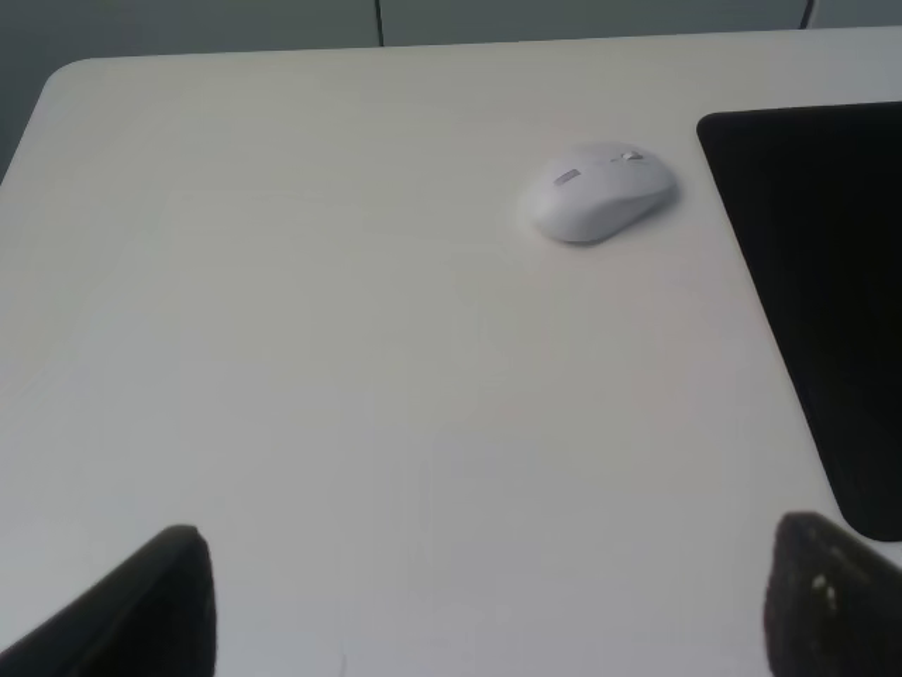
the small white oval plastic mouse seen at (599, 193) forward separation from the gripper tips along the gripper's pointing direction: 41.9cm
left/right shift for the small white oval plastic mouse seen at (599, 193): right by 8.6cm
